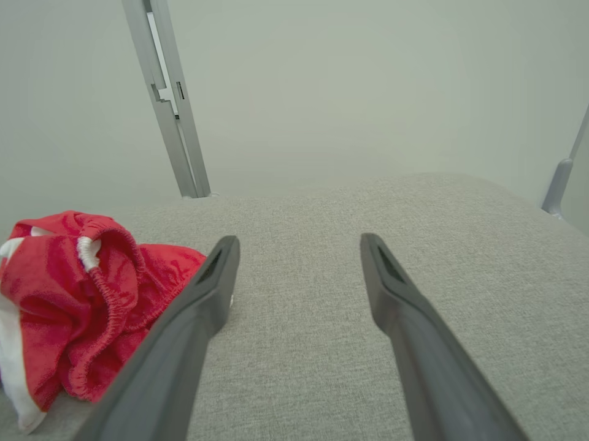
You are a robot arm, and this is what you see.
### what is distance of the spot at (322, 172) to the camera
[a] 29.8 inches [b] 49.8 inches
a

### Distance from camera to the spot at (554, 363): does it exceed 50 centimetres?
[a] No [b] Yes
a

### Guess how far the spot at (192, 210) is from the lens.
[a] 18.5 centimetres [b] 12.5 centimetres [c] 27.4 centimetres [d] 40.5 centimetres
d

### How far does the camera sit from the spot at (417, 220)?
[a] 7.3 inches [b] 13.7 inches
b

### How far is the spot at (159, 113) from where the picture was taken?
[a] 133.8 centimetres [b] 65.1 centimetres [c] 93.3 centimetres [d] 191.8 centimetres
b

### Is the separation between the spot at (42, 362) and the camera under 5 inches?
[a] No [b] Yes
a

